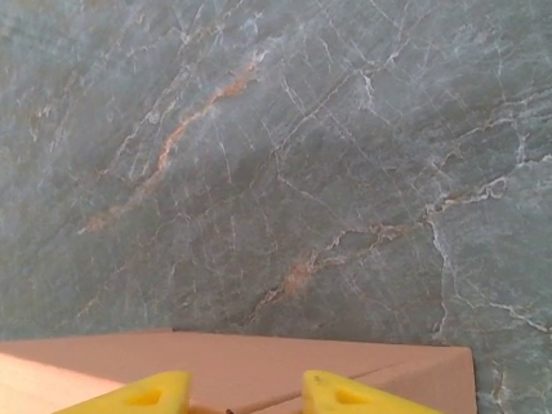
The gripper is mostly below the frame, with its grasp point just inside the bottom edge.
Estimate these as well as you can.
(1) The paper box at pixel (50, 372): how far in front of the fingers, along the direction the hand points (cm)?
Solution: 3.2
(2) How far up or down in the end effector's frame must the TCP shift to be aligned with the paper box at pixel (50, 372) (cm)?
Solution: 2.6 down
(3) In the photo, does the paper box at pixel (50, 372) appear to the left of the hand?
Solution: yes
